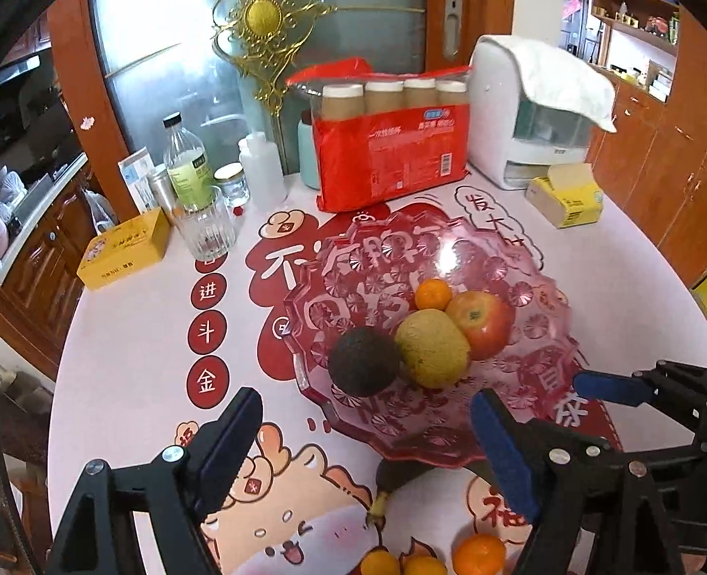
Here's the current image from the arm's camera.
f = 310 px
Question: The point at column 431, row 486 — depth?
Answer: 8.7 inches, roughly.

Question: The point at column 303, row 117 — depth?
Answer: 17.8 inches, roughly.

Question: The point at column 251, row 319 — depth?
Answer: 13.8 inches, roughly.

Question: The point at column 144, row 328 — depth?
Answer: 13.7 inches, roughly.

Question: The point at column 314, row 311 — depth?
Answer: 11.4 inches, roughly.

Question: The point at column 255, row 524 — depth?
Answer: 7.9 inches, roughly.

